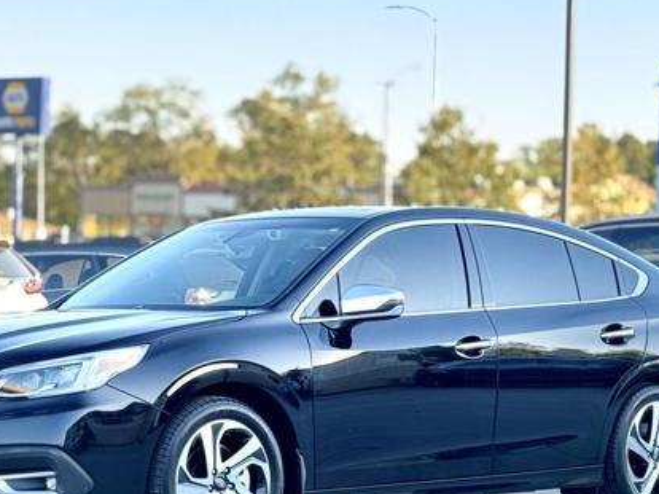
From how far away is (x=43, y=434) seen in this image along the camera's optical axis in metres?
8.97

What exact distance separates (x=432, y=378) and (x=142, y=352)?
1499 mm

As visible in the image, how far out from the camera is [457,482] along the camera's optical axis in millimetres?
10158

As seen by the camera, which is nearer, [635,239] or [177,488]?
[177,488]

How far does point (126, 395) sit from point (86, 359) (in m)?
0.22

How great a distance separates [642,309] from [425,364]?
152 cm

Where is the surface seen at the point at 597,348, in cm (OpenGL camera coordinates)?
(127, -48, -1072)

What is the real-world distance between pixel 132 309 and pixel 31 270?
11765mm

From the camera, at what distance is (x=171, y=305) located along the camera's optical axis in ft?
32.8

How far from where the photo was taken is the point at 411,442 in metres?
9.94

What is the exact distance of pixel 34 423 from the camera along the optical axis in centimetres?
898

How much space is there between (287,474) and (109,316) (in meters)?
1.02

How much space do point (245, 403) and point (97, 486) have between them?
0.84 m

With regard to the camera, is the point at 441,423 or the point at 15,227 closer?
the point at 441,423

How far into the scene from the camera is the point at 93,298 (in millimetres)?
10411

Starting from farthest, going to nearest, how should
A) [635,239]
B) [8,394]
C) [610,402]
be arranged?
[635,239]
[610,402]
[8,394]

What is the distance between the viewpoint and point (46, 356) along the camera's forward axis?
9093 millimetres

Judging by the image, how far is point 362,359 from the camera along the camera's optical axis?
32.1 ft

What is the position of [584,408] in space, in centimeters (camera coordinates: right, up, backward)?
(120, -76, -1065)

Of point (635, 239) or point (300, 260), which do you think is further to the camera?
point (635, 239)

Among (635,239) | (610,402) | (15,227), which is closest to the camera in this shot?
(610,402)

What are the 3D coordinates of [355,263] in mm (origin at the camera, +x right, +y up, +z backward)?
(117, -74, -10069)

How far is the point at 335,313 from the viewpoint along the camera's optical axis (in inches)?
387
